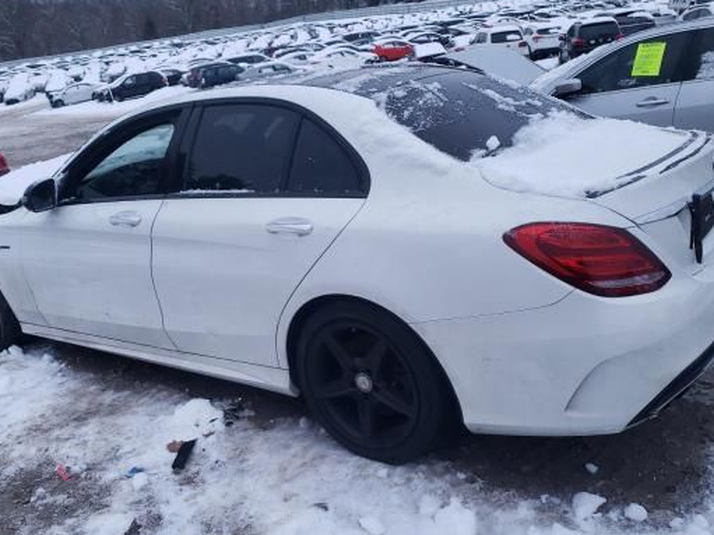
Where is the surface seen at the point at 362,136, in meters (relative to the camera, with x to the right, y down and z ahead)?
(0.02, -0.53, 2.88)

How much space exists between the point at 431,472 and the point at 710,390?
1.44m

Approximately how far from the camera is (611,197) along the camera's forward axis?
2472 mm

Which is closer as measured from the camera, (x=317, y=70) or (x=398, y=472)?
(x=398, y=472)

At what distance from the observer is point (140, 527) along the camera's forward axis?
9.47 feet

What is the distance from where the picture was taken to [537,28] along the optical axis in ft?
105

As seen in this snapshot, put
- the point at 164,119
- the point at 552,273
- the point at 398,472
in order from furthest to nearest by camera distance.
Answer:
1. the point at 164,119
2. the point at 398,472
3. the point at 552,273

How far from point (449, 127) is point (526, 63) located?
488 centimetres

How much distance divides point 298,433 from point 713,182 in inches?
83.5

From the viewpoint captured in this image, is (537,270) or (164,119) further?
(164,119)

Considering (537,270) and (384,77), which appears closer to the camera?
(537,270)

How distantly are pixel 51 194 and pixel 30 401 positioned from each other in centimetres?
121

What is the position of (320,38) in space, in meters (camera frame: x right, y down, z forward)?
(-2.85, -17.85, 55.72)

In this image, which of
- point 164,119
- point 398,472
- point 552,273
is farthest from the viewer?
point 164,119

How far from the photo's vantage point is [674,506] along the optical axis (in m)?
2.64

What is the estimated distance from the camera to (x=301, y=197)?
2.99 metres

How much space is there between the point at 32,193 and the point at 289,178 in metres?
1.71

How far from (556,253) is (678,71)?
463 centimetres

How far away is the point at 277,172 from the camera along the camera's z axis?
3116mm

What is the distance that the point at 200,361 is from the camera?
3548 millimetres

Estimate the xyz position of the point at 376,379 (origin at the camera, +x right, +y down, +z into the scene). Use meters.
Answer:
(0.08, 0.46, 2.92)

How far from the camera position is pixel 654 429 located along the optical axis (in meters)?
3.12

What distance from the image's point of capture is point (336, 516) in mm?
2795
